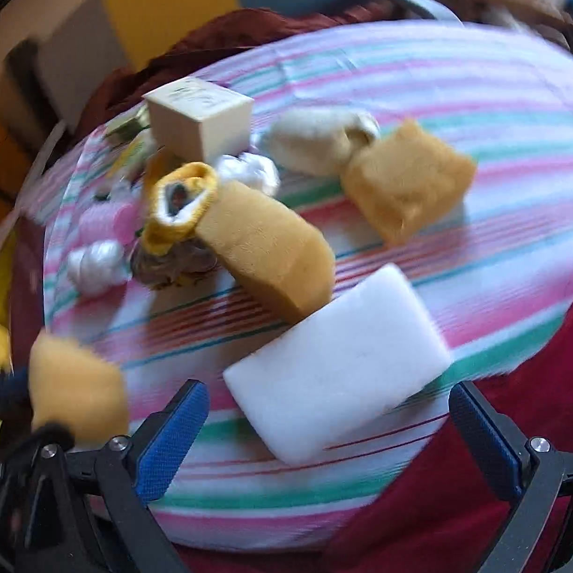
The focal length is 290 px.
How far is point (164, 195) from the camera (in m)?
0.145
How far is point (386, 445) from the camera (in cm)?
13.6
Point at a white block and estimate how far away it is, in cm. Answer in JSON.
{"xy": [349, 363], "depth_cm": 12.9}
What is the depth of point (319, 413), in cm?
12.6
